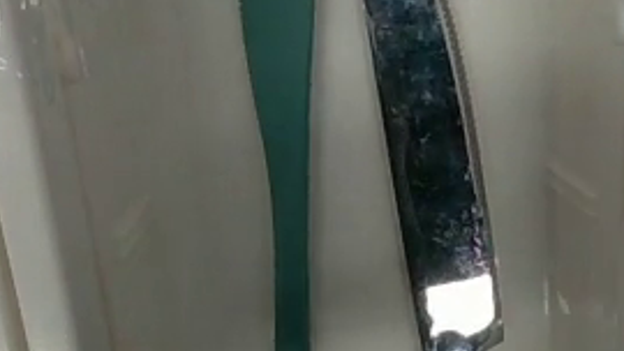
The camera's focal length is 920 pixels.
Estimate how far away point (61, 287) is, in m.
0.126
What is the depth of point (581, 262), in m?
0.177
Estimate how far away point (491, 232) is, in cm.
18.6
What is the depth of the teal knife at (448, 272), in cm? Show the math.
Actual size ≈ 1.8 cm
Endpoints: (407, 279), (496, 264)
Size in the image = √((496 - 407)² + (279 - 264)²) = 90 px
Depth = focal length × actual size / size in the image = 920 × 1.8 / 90 = 18.4 cm
